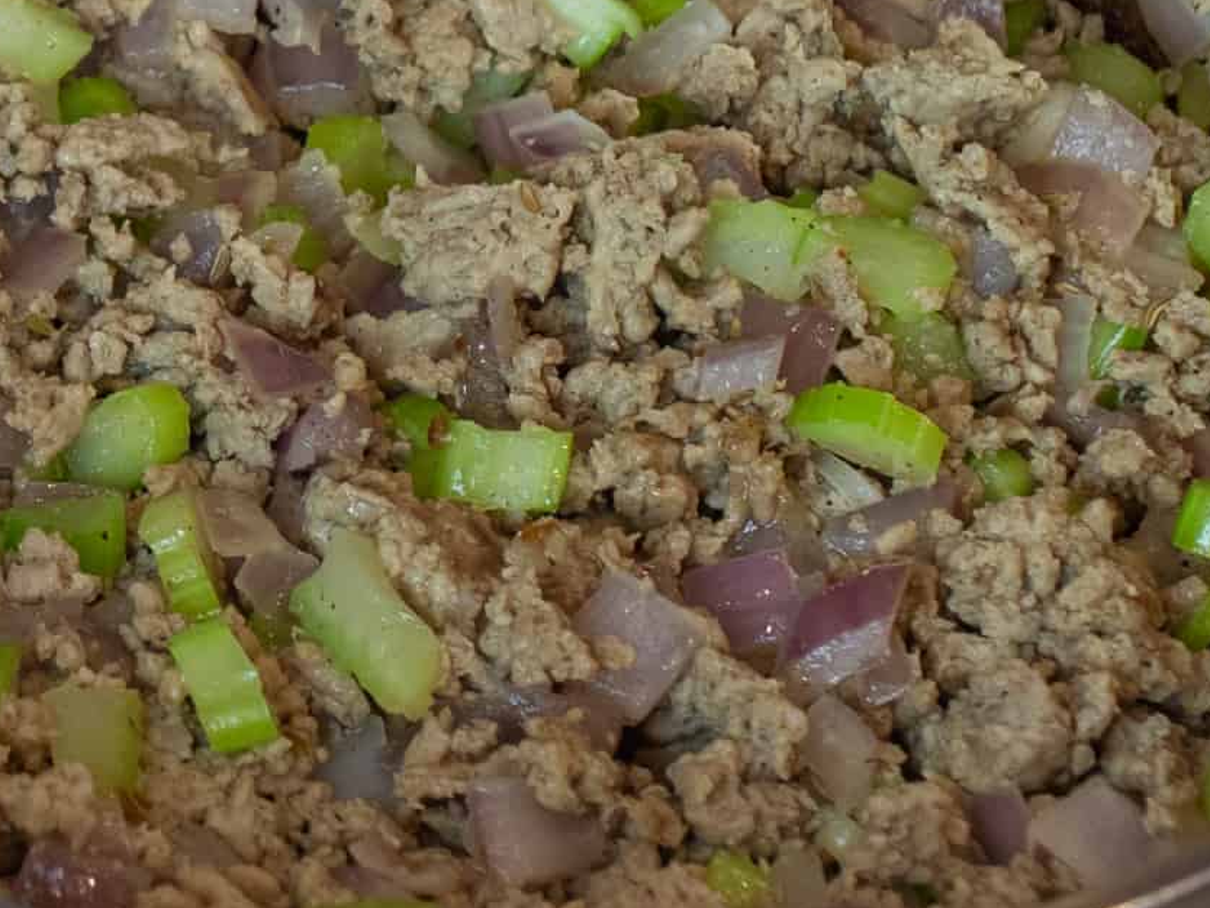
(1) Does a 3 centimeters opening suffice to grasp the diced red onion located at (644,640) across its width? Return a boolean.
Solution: true
